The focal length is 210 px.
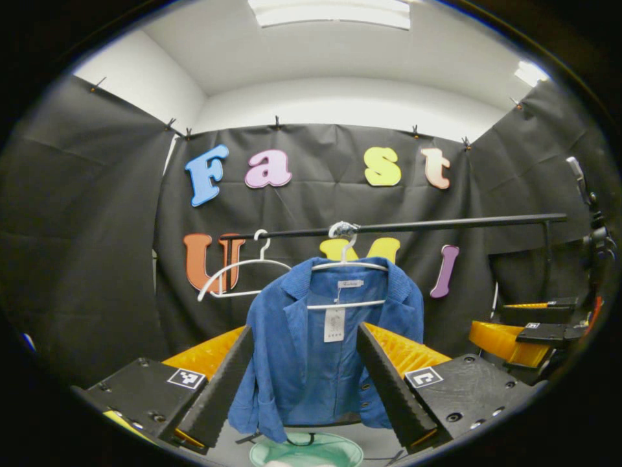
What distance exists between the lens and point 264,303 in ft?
1.125

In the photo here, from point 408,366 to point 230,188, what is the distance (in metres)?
0.937

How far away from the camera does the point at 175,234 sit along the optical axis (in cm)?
80.4

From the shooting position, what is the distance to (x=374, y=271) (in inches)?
15.33

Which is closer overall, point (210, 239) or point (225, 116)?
point (210, 239)

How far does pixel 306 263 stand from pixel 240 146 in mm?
846

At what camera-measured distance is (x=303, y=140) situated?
90.7 centimetres

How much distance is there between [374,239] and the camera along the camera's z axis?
80.2 cm

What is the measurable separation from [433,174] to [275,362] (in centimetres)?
101.2

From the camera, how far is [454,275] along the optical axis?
2.421 feet

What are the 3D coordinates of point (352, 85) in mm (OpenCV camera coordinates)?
(388, -1539, 1405)

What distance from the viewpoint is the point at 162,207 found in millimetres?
793

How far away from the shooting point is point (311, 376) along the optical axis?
0.350 meters

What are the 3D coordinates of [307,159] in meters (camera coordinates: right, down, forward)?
(-0.015, -0.383, 0.888)

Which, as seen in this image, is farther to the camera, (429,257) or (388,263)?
(429,257)

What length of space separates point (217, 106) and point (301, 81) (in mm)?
825

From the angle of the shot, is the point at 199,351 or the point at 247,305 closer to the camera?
the point at 199,351
